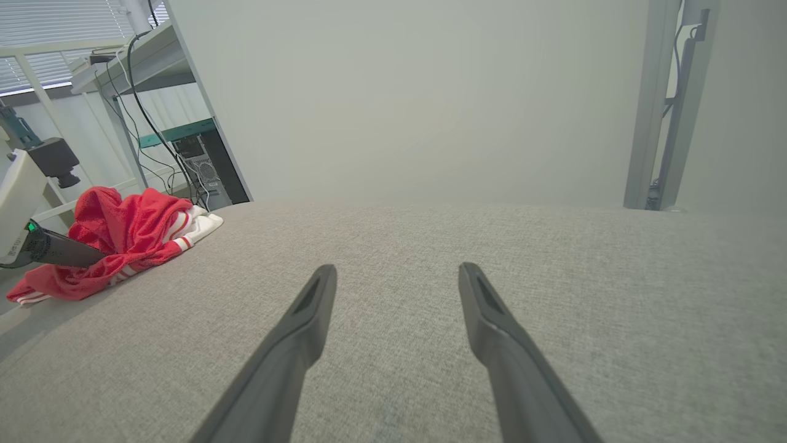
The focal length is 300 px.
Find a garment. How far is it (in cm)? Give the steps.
Location: (122, 233)
Edges: (85, 192), (124, 280)
Size in the image = sqrt((124 - 85)^2 + (280 - 192)^2) = 96 px
Actual size ≈ 10.0 cm
Depth = focal length * actual size / size in the image = 300 * 10.0 / 96 = 31.2 cm
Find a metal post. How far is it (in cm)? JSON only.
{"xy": [652, 104], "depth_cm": 41.4}
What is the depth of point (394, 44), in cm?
54.1
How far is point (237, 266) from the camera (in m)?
0.269
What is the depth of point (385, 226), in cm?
29.5
